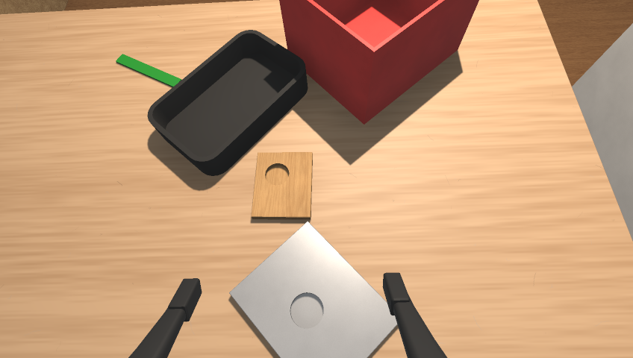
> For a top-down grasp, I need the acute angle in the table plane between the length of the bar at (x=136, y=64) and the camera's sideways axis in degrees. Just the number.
28
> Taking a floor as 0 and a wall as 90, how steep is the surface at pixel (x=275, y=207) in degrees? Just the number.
0
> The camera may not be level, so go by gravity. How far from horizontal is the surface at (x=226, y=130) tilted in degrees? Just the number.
0
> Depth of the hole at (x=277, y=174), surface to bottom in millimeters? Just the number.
6
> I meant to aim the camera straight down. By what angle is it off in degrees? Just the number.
24
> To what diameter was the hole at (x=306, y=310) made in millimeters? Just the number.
30
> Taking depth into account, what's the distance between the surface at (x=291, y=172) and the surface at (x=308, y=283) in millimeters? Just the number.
116
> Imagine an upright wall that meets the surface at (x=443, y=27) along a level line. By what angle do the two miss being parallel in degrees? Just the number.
0
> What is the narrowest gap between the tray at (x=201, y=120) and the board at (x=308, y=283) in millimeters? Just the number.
107
